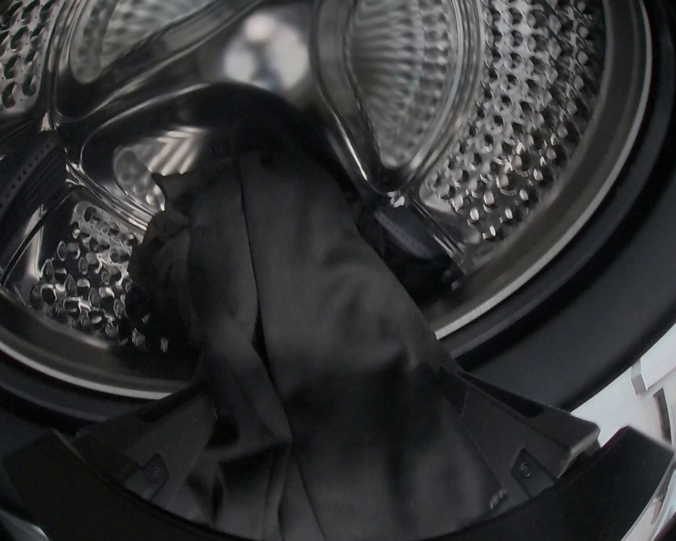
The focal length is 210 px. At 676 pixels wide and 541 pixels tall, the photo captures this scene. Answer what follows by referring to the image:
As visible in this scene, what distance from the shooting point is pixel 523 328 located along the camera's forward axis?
3.30 inches

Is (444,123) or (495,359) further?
(444,123)

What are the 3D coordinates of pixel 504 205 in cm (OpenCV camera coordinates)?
(18.7, -7.2, 19.2)

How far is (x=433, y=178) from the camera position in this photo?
0.887ft

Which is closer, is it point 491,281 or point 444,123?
point 491,281

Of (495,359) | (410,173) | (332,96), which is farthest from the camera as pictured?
(410,173)

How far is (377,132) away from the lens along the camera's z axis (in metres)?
0.233

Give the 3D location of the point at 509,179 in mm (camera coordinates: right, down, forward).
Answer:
(191, -100, 183)

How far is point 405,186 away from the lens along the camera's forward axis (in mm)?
304

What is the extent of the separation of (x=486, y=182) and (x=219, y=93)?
29.4 cm

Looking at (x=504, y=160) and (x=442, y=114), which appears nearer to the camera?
(x=504, y=160)

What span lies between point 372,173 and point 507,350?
10.07 inches

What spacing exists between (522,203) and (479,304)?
0.539 ft

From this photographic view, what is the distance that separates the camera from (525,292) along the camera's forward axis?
8.7cm

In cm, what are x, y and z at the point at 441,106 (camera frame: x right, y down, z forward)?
(14.8, -23.1, 23.0)

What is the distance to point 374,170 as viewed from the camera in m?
0.269

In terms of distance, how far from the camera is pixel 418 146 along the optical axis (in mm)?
272

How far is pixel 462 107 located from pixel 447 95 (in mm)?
27

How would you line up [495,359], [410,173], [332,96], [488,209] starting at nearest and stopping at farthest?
[495,359], [332,96], [488,209], [410,173]

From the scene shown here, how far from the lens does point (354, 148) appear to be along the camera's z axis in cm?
22.5

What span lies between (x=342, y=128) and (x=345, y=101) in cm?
3.0

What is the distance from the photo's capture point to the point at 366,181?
10.65 inches

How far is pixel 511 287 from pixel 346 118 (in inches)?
8.48
